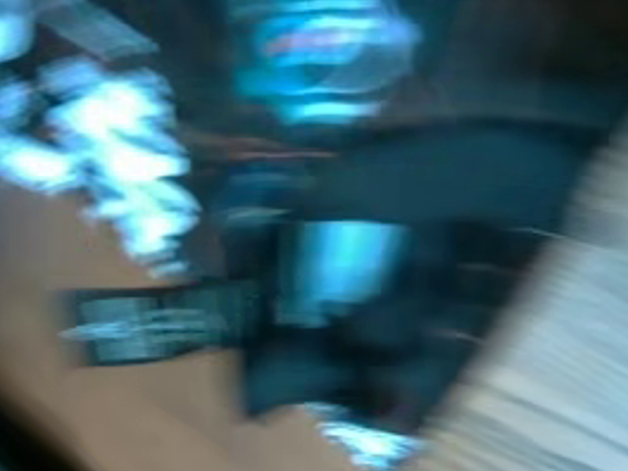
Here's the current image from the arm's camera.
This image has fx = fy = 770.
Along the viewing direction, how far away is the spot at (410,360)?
0.208 m
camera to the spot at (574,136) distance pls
0.159 m
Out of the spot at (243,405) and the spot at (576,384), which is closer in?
the spot at (576,384)
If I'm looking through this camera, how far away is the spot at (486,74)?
0.162 m
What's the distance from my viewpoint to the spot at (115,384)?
0.349 m
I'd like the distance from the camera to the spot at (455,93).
0.168 m
